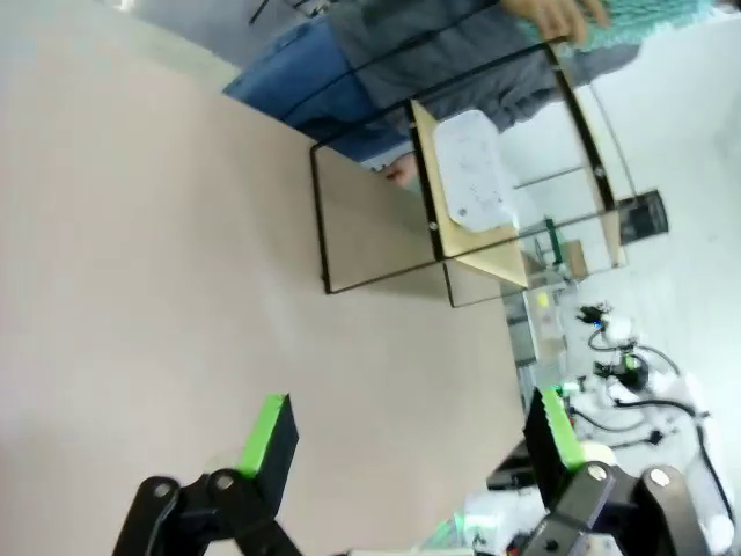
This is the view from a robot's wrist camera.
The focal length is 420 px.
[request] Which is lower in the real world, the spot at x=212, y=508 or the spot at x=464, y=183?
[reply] the spot at x=464, y=183
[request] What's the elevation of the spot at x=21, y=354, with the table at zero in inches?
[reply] about 0.0 in
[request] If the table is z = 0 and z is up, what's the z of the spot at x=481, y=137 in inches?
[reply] about 8.7 in
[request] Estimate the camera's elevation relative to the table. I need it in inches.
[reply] about 12.3 in
